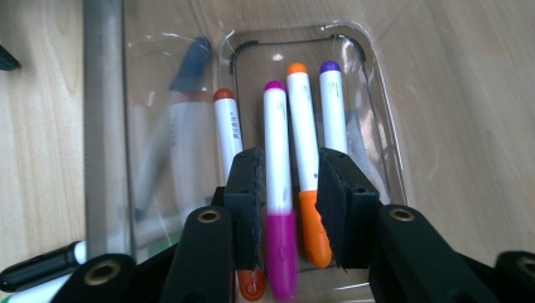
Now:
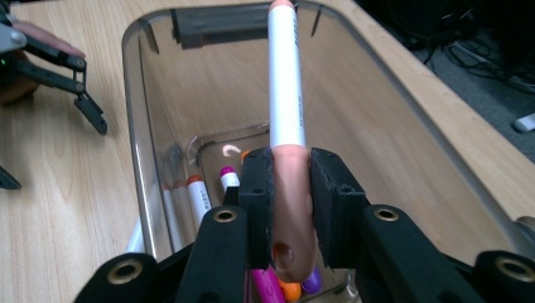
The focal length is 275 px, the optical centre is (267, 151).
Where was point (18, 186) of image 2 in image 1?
[15, 66]
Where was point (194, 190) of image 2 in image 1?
[222, 110]
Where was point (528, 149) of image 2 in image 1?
out of view
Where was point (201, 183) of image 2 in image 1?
[232, 102]
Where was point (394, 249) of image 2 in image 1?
on the gripper
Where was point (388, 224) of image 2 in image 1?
on the gripper
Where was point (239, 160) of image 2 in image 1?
[286, 74]
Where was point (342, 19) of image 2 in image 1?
out of view
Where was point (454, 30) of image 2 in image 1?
out of view
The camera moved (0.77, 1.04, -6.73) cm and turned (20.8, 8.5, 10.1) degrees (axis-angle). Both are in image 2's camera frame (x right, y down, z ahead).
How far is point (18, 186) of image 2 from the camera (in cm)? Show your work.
In image 1: (15, 66)
Lens distortion: small
Corrected for the turn = (15, 66) rotated by (-20.8, -8.5, -10.1) degrees = (-70, 218)
Disparity in x = -70 - 18 = -88 px
Pixels from centre = -70 - 267 = -337 px
Depth = (focal length × move right - pixels from centre × move ahead) / disparity = (275 × 0.77 - (-337) × (-6.73)) / (-88) = (211.75 - 2268.01) / (-88) = -2056.26 / (-88) = 23.4 cm
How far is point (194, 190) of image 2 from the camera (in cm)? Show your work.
In image 1: (222, 110)
Lens distortion: small
Corrected for the turn = (222, 110) rotated by (-20.8, -8.5, -10.1) degrees = (179, 224)
Disparity in y = 224 - 190 = 34 px
Pixels from centre = 224 - 151 = 73 px
Depth = (focal length × move down - pixels from centre × move ahead) / disparity = (275 × 1.04 - 73 × (-6.73)) / 34 = (286 - (-491.29)) / 34 = 777.29 / 34 = 22.9 cm
